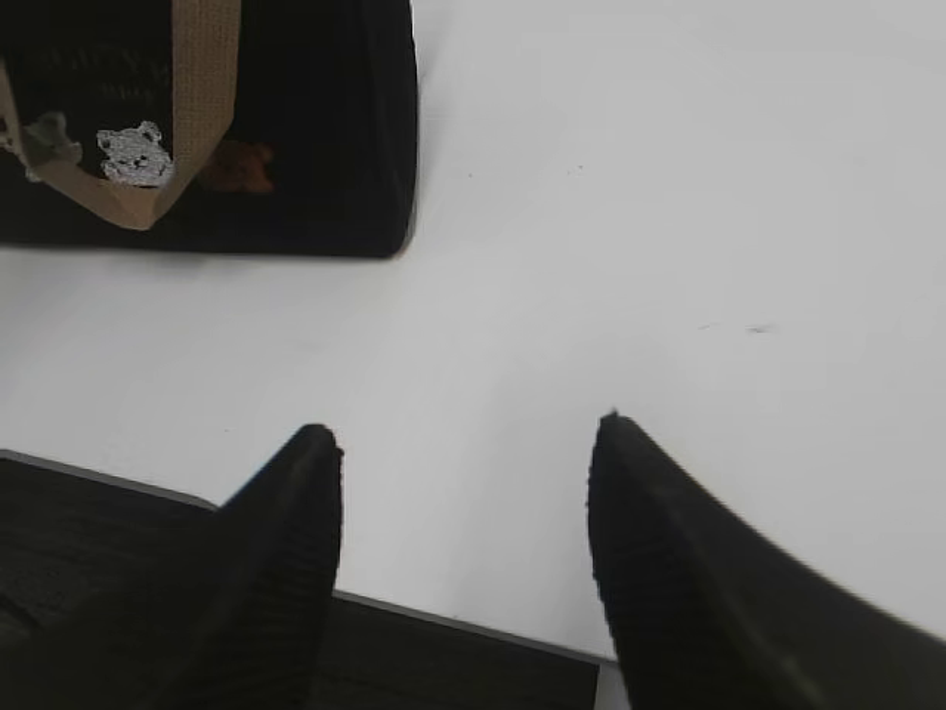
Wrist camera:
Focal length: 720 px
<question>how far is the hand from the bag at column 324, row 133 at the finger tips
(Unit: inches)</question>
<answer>10.0 inches.</answer>
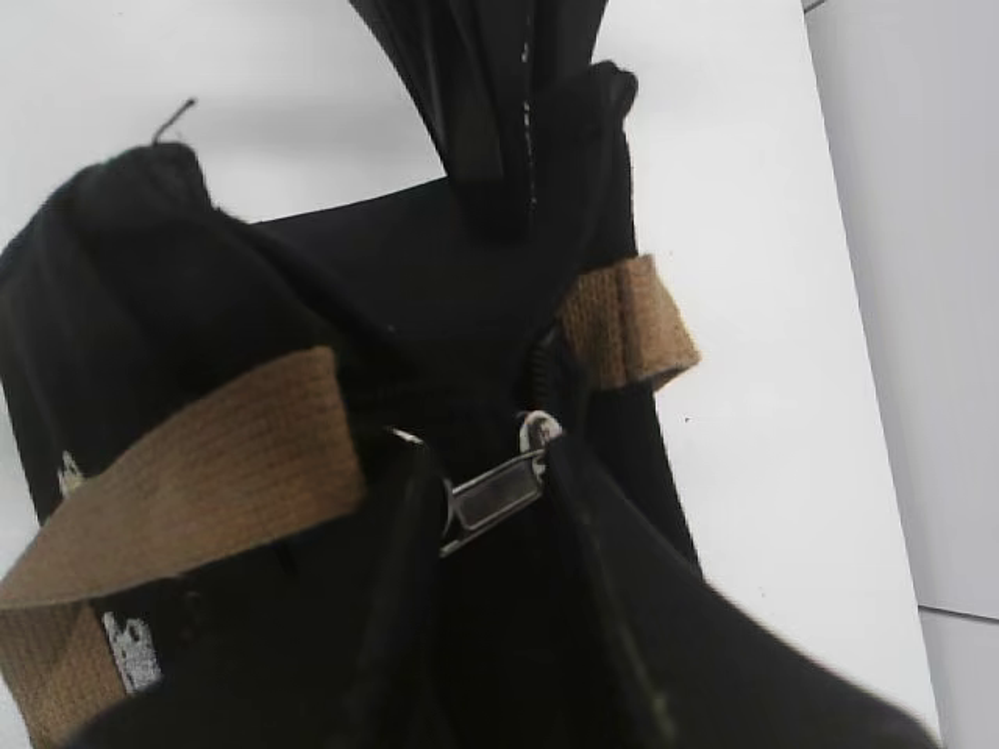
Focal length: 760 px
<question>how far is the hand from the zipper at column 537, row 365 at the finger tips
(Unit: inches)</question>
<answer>1.4 inches.</answer>
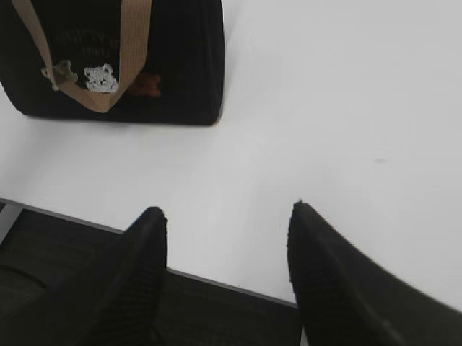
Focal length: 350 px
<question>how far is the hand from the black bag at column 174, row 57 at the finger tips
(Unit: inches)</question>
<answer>10.8 inches.</answer>
